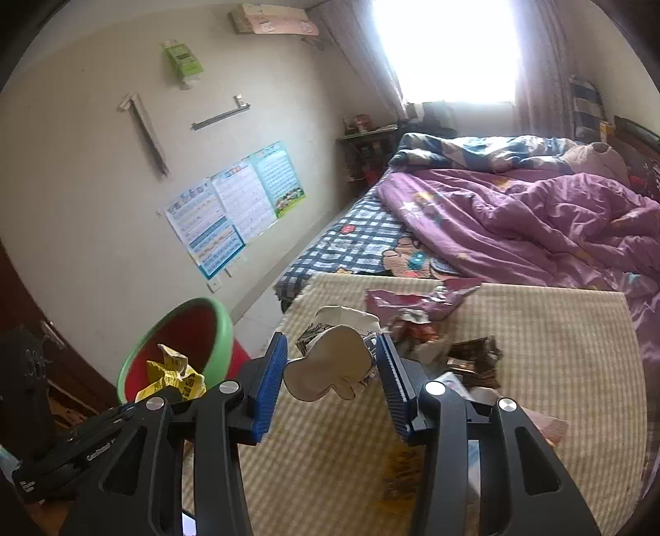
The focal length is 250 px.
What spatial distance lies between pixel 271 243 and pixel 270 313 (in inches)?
23.24

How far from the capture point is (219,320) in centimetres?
33.4

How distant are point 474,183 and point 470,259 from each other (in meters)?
0.627

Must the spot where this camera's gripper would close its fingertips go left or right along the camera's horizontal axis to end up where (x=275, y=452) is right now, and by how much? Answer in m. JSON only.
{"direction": "left", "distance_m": 0.061}

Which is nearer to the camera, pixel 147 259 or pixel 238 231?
pixel 147 259

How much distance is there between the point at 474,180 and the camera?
1.150 metres

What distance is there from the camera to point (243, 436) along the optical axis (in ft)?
0.210

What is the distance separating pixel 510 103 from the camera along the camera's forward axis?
5.085 feet

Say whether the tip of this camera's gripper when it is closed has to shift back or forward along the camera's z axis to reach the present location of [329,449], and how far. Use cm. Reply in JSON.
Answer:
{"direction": "forward", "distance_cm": 8.4}

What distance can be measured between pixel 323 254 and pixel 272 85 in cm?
176.1

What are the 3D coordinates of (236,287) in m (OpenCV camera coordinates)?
(-0.692, 0.068, 1.783)

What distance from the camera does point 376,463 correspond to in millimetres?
189

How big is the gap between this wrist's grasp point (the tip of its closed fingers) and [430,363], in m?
0.139

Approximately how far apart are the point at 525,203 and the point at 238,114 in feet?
6.264

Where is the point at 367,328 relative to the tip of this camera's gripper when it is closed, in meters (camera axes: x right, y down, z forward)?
(0.021, -0.006, 0.019)

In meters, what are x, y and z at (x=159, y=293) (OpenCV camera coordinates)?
(-1.053, 0.095, 1.300)

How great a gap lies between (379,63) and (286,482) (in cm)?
297.5

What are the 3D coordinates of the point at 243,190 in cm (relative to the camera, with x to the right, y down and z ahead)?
(-64.3, -64.9, 172.3)

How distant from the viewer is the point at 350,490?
17.3 cm

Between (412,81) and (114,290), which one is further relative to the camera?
(412,81)

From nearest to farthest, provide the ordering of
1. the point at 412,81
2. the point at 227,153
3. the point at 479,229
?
the point at 479,229
the point at 227,153
the point at 412,81

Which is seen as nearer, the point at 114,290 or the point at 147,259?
the point at 114,290

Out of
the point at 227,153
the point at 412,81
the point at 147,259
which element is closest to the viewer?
the point at 147,259

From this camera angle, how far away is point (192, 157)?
4.396 ft

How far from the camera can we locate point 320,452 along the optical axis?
0.701 feet

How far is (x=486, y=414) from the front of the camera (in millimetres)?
68

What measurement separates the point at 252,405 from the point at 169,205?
162.4 cm
